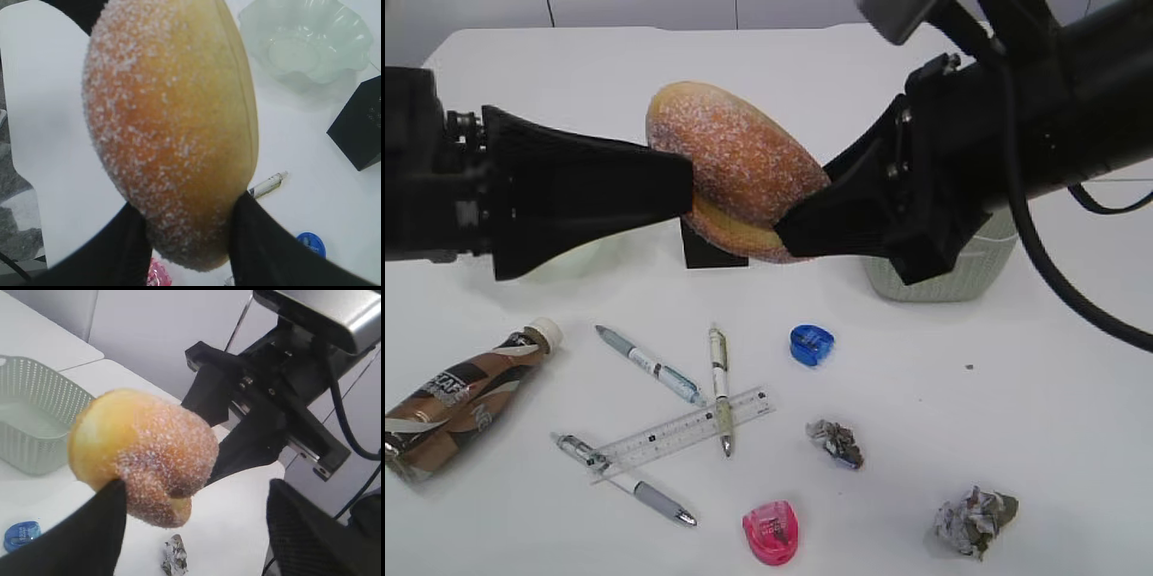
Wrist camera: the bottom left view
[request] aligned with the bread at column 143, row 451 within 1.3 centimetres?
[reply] No.
